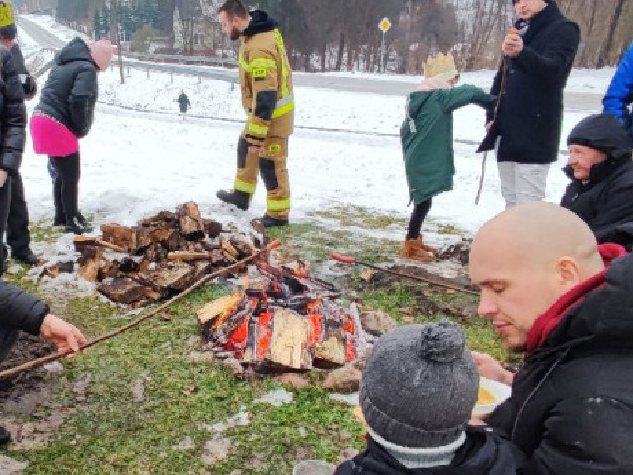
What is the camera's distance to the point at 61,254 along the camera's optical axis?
5492 millimetres

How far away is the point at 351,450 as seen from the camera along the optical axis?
345cm

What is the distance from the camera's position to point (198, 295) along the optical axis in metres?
5.01

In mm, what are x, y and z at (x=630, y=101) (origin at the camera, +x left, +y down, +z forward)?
(-1996, -888, 4835)

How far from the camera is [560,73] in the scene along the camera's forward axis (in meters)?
5.27

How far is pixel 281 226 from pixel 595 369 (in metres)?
5.44

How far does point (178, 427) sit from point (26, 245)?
291 centimetres

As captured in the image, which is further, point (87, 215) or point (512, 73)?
point (87, 215)

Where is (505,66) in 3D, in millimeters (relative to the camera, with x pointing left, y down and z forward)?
(-1396, -1322, 5502)

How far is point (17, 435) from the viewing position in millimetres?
3254

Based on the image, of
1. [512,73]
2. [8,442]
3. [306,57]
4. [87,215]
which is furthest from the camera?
[306,57]

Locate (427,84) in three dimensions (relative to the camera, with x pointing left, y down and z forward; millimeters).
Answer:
(-883, -1313, 5940)

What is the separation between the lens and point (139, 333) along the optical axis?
4455 millimetres

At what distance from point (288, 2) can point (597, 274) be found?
32.5m

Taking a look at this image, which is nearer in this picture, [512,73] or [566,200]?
[566,200]

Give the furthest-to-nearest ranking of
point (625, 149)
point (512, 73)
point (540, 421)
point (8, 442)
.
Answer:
1. point (512, 73)
2. point (625, 149)
3. point (8, 442)
4. point (540, 421)

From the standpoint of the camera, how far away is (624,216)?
424cm

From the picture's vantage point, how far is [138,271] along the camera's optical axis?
5101mm

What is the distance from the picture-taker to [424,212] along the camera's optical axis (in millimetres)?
6052

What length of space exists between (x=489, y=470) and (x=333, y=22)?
109 ft

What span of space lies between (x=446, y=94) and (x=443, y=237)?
154 cm

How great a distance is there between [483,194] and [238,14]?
164 inches
